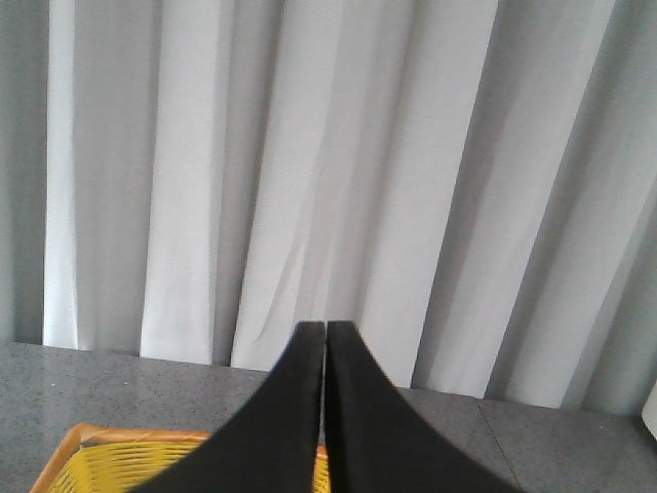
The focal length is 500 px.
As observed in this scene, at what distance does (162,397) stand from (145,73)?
42.0 centimetres

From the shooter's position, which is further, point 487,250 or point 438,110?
point 487,250

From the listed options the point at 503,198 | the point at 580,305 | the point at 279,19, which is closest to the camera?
the point at 279,19

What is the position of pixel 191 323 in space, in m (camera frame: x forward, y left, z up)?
(0.725, 0.191, -0.126)

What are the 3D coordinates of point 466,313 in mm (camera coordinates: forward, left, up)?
(748, -209, -117)

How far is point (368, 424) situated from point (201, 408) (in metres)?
0.650

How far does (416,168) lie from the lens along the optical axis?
66.4cm

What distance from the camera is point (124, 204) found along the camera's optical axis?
0.693 m

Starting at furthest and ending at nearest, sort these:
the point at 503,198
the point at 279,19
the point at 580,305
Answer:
the point at 580,305
the point at 503,198
the point at 279,19

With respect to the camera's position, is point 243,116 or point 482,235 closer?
point 243,116

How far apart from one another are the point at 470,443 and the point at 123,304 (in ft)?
1.741

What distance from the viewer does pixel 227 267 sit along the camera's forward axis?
72.0cm

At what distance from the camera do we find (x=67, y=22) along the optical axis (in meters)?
0.570

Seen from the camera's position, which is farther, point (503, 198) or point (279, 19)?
point (503, 198)

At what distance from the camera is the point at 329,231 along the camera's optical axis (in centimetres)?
70.0

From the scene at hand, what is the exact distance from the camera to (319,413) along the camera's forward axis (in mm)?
87

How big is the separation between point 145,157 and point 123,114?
59 mm

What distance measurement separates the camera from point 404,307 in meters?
0.735

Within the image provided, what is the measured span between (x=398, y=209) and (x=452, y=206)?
82mm

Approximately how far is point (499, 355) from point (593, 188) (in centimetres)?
30.2

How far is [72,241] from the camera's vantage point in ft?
2.184

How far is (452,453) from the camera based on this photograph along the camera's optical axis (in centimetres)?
6.4

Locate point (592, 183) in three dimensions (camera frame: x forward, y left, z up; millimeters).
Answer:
(705, -370, 71)
